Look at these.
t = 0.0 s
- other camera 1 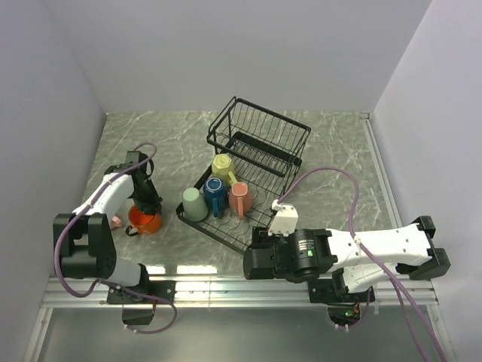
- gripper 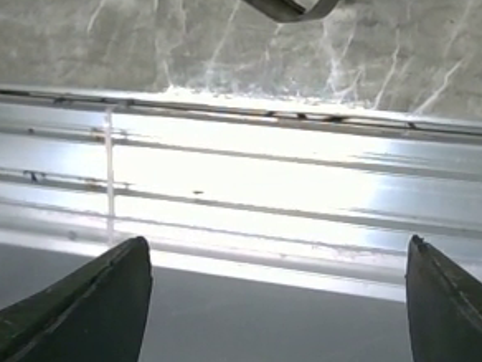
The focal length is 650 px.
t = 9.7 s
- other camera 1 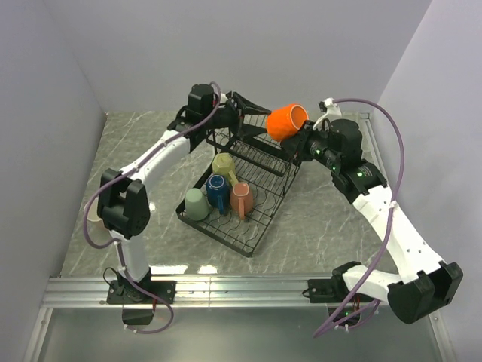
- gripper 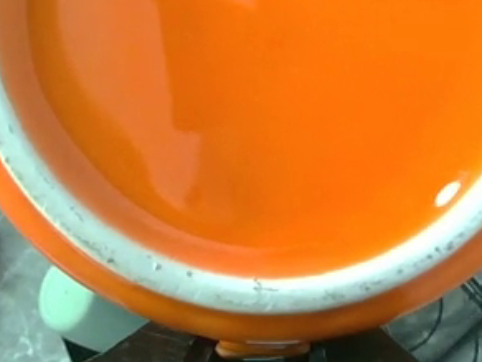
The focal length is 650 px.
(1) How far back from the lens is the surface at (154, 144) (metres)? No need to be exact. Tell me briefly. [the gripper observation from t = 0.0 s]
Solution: The camera is 0.36 meters from the surface at (154, 144).
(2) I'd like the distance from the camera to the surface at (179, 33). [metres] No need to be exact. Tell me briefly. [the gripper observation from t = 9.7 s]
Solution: 0.08 meters, roughly.
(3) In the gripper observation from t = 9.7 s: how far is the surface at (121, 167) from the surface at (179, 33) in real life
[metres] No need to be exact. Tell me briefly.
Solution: About 0.02 meters, straight-line.
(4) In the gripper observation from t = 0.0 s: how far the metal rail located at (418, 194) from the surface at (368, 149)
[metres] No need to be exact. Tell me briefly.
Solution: 0.03 meters
